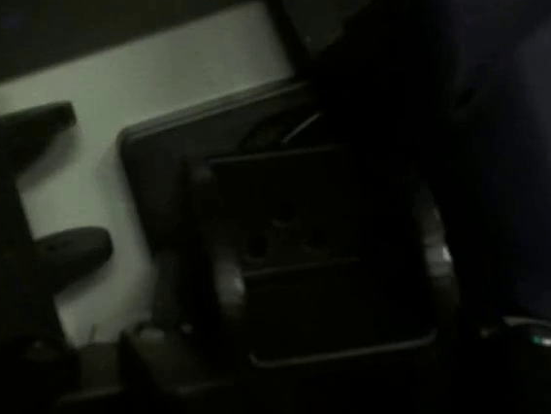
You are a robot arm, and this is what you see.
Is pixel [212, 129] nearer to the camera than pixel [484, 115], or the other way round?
Pixel [484, 115].
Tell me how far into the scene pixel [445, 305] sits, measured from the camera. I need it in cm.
13.4 centimetres.
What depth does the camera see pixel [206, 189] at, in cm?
13.9 centimetres.
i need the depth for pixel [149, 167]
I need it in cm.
16.2 centimetres.
